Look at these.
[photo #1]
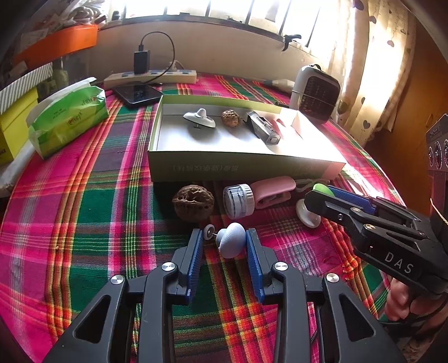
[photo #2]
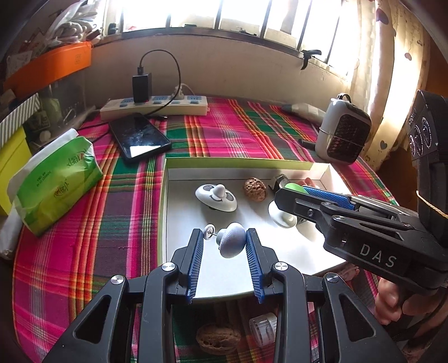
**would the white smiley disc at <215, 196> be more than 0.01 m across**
yes

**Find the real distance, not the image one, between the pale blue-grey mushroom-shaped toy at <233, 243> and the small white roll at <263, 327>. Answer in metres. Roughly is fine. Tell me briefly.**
Somewhere around 0.07 m.

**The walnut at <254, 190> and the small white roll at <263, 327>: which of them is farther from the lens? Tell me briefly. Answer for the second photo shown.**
I'd go with the walnut.

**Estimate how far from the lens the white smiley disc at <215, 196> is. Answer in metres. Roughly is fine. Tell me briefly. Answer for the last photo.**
The white smiley disc at <215, 196> sits about 0.17 m away.

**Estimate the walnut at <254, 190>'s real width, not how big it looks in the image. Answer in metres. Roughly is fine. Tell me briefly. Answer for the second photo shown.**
It measures about 0.03 m.

